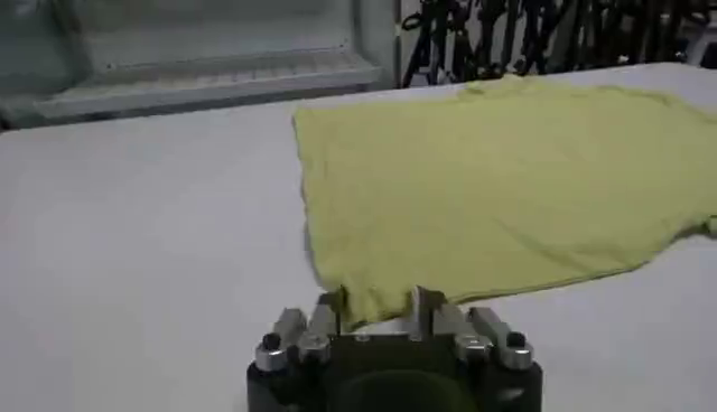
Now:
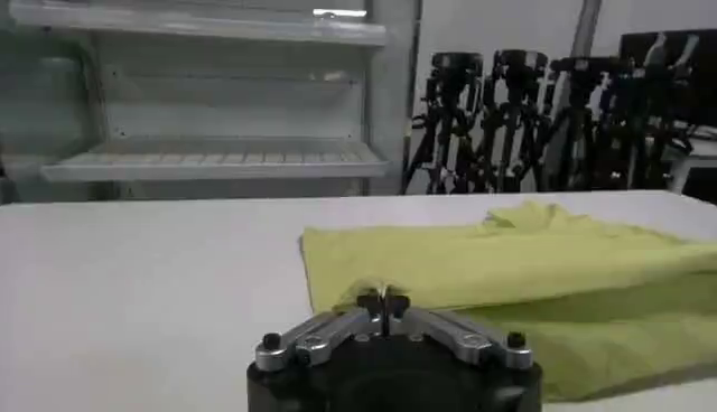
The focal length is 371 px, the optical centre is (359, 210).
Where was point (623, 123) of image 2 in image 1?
[636, 2]
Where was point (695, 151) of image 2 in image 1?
[712, 22]
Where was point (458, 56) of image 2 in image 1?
out of view
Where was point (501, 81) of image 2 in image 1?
out of view
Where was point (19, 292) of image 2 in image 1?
[39, 195]
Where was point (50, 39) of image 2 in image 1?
out of view
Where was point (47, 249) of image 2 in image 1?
[55, 162]
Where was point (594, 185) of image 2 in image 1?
hidden
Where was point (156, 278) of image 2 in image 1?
[157, 175]
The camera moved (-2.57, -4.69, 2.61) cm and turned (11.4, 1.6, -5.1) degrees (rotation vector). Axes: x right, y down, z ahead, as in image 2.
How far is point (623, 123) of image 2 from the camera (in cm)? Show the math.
Same point in image 1: (636, 2)
Lens distortion: small
With the camera's turn undone = (636, 2) rotated by (-11.4, -1.6, 5.1) degrees = (612, 115)
Disparity in x = 612 - 623 = -11 px
Pixels from centre = 612 - 359 = 253 px
Depth = (focal length · move right - pixels from centre · move ahead) / disparity = (371 · (-2.57) - 253 · 2.61) / (-11) = (-953.47 - 660.33) / (-11) = -1613.8 / (-11) = 146.7 cm
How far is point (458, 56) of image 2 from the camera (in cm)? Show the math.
Same point in image 1: out of view, so can't triangulate
Estimated depth ≈ 114.2 cm
